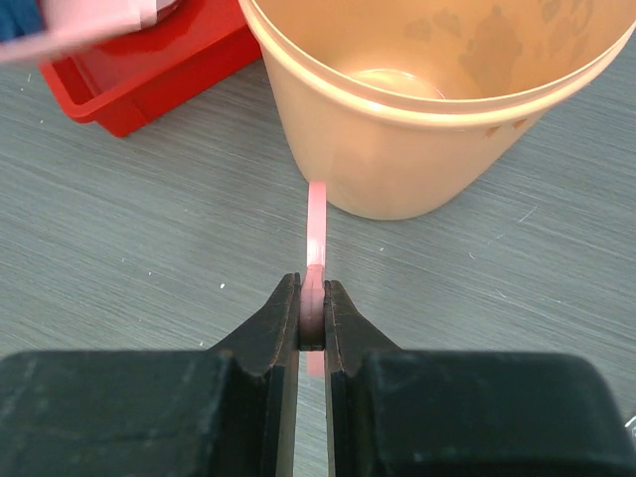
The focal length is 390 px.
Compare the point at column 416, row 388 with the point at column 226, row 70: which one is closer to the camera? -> The point at column 416, row 388.
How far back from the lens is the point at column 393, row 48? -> 43.9 centimeters.
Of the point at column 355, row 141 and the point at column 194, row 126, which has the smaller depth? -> The point at column 355, row 141.
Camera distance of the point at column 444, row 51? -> 41.8 centimeters.
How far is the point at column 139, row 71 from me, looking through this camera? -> 47.4 centimeters.
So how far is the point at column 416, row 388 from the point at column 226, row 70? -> 48.6 centimeters.
